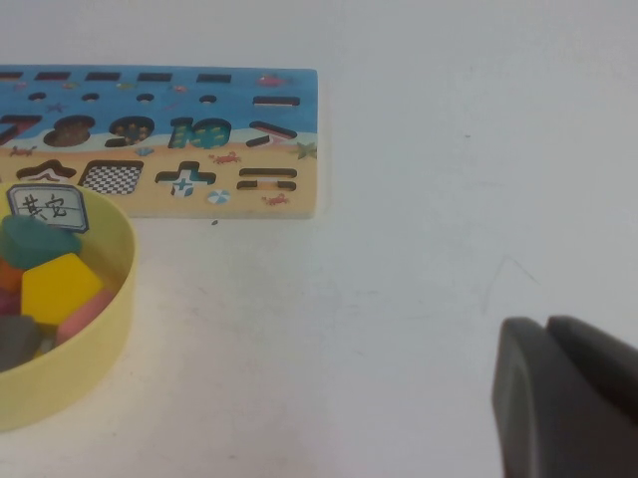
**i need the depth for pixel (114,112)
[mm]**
444 mm

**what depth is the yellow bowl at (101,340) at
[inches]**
10.2 in

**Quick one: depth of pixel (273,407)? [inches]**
10.3 in

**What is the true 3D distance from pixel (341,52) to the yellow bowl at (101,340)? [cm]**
34.7 cm

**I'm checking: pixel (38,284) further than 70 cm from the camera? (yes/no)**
No

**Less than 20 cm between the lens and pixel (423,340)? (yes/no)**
No

